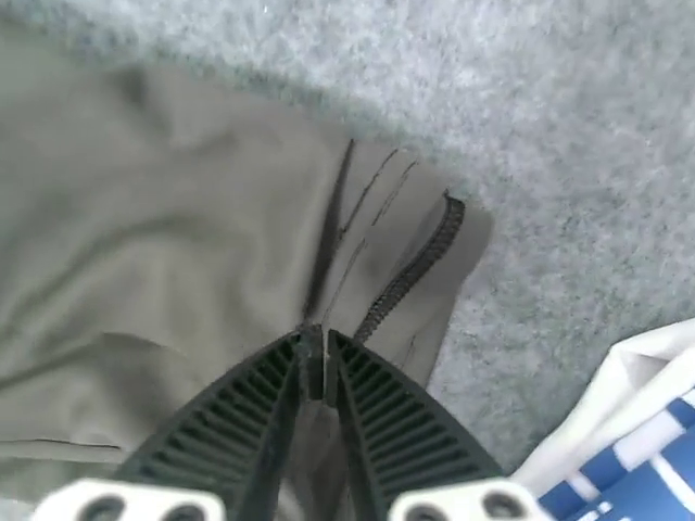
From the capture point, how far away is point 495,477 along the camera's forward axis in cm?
8.1

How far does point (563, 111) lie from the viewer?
16.0cm

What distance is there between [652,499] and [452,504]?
108 millimetres

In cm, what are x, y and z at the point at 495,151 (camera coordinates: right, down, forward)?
(4.5, -3.6, 16.2)

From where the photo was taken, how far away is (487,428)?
0.614ft

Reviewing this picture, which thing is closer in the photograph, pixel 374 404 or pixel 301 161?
pixel 374 404

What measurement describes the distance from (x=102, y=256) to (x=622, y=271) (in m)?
0.174

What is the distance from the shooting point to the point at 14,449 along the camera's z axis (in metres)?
0.160

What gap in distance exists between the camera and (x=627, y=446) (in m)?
0.159

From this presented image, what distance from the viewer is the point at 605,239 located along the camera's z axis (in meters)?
0.170

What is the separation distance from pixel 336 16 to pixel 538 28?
6.3 centimetres

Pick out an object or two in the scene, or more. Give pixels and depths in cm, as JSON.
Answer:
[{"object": "olive shirt", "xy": [185, 250], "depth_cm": 15.3}]

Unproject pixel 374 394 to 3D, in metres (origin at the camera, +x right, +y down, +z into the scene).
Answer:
(0.003, 0.029, 0.106)

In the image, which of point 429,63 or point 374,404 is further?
point 429,63

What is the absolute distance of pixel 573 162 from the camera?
163 millimetres

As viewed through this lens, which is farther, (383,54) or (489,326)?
(489,326)

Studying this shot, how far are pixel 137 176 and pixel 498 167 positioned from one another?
0.114m

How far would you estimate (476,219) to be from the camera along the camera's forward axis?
0.166 meters
